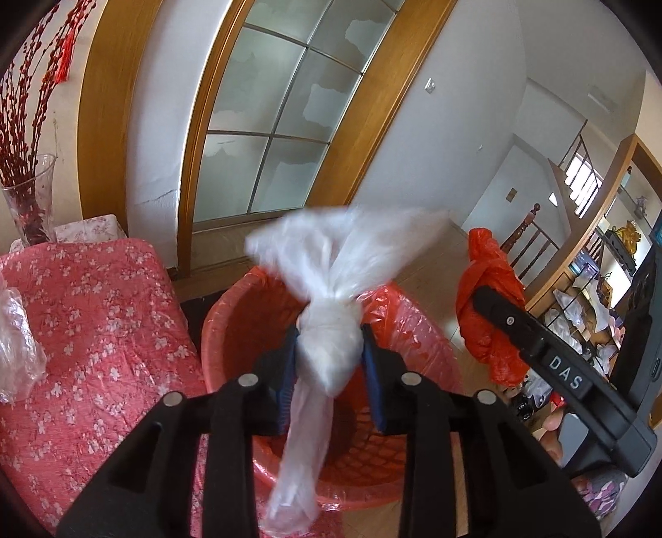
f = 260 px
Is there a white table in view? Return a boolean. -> False
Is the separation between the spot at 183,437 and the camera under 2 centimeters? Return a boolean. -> False
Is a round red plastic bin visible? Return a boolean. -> True
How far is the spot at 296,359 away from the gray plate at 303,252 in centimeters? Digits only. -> Not visible
